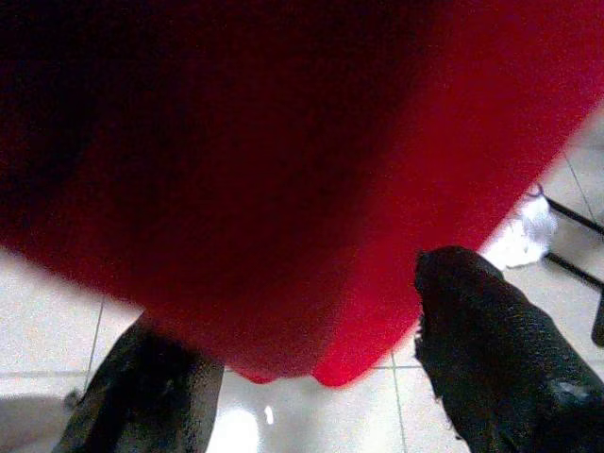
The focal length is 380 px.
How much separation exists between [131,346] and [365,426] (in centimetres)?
75.9

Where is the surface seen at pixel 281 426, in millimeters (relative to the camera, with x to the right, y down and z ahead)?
(-36, 379, 712)

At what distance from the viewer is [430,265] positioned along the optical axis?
8.8 centimetres

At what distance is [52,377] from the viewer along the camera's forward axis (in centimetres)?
72.1

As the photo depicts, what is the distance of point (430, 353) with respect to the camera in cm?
8.9

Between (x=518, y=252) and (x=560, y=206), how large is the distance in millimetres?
186

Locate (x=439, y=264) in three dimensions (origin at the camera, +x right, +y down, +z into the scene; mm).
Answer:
(31, 9, 85)

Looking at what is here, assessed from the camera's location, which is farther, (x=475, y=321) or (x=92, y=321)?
(x=92, y=321)

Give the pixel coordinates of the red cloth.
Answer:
[284, 170]

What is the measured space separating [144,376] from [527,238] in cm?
94.5

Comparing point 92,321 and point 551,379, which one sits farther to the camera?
point 92,321

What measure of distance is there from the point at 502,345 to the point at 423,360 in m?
0.035

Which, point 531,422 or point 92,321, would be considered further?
point 92,321

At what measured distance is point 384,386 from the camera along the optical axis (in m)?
0.748

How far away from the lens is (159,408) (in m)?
0.063

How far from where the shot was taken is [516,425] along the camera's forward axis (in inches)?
2.30

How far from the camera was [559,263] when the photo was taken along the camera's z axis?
0.858 m

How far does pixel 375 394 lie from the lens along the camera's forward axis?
741 mm
